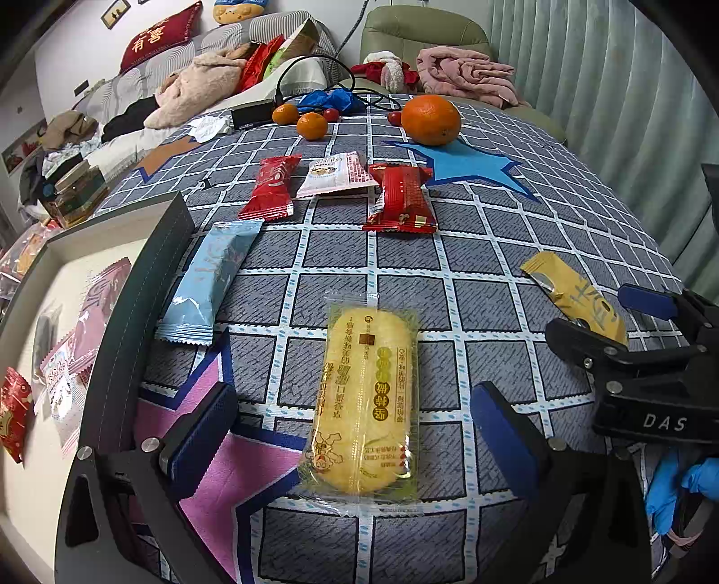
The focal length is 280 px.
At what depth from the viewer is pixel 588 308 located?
0.399 ft

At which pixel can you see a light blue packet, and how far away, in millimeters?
[208,280], 131 millimeters

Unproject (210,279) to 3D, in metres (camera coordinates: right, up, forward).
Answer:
(-0.075, 0.014, 0.131)

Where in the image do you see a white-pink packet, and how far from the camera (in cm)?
(339, 173), 18.6 cm

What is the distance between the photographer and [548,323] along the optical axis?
0.122 meters

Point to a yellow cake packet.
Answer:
(364, 399)

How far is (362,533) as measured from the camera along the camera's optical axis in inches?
3.05

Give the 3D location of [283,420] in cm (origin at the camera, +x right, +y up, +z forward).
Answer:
(-2.9, -4.7, 10.5)

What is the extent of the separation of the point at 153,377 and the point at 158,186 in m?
0.252

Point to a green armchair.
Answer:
(422, 33)

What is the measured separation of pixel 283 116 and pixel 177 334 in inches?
13.17

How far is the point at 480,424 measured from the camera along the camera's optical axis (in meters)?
0.093

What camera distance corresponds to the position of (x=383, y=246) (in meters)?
0.165

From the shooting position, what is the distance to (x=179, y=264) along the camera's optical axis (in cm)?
16.0

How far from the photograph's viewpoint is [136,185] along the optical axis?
251 mm

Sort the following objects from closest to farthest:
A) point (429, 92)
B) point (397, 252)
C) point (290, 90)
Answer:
point (397, 252) < point (290, 90) < point (429, 92)

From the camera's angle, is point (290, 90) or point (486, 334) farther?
point (290, 90)

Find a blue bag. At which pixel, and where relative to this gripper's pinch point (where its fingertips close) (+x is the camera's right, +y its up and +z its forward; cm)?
(330,100), offset (-3.4, 34.4, 19.9)

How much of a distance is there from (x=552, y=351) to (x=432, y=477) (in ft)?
0.303

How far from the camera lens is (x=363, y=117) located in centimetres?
32.9

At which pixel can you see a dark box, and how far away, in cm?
(148, 279), 12.5 cm

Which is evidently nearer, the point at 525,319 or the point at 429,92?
the point at 525,319

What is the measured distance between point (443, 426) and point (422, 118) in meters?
0.280
